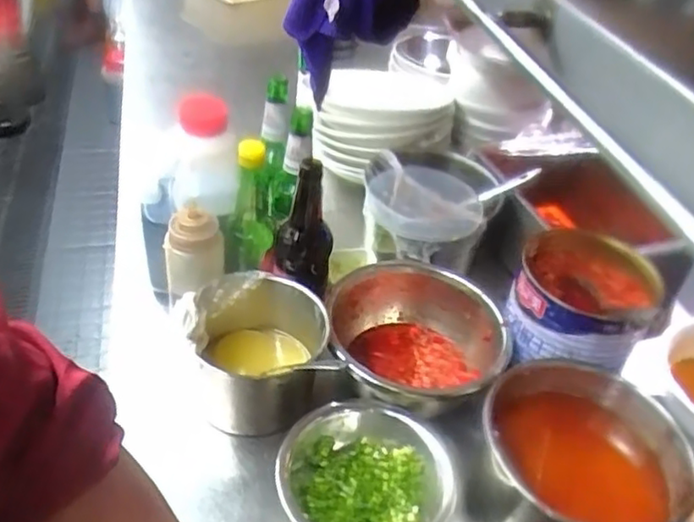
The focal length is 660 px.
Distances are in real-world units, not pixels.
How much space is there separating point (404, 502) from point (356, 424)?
0.313 ft

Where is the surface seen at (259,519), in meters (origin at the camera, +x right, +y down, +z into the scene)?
(-0.087, 0.255, 0.649)

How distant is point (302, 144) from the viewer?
30.59 inches

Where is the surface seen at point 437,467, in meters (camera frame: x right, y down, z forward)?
(0.094, 0.213, 0.679)

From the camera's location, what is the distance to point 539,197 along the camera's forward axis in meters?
1.06

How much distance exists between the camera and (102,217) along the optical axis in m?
2.42

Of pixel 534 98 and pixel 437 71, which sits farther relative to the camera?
pixel 437 71

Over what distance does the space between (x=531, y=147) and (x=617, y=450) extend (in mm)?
498

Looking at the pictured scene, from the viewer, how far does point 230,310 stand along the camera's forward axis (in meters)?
0.80

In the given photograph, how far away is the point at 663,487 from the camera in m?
0.62

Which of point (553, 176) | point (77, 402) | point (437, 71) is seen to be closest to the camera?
point (77, 402)

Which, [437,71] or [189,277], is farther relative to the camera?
[437,71]

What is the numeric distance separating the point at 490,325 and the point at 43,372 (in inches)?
21.71

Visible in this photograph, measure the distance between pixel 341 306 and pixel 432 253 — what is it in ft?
0.48

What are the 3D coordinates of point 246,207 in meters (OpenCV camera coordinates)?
(-0.123, -0.066, 0.804)

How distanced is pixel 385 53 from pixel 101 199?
5.377ft

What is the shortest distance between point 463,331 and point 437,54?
0.75 meters

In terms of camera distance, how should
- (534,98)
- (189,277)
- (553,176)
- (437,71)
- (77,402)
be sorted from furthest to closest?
(437,71) → (553,176) → (534,98) → (189,277) → (77,402)

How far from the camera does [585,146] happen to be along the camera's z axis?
3.238 ft

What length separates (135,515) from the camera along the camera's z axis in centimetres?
33.9

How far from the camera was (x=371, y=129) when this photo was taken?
0.94m

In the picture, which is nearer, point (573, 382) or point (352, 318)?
point (573, 382)

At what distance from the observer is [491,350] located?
783 mm
